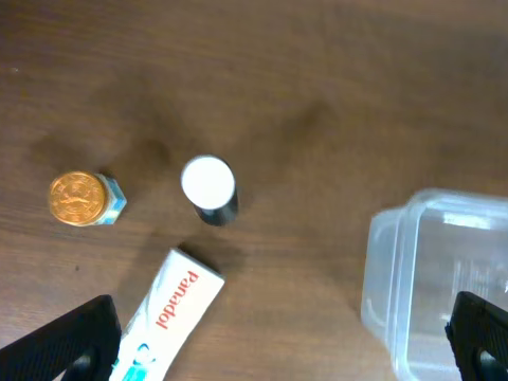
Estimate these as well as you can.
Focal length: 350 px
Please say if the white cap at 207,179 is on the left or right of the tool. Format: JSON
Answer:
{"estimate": "left"}
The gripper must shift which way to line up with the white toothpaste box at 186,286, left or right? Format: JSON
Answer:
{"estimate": "left"}
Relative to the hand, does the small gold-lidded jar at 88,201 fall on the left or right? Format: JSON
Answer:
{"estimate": "left"}
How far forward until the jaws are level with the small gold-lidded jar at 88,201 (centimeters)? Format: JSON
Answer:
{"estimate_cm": 14.8}
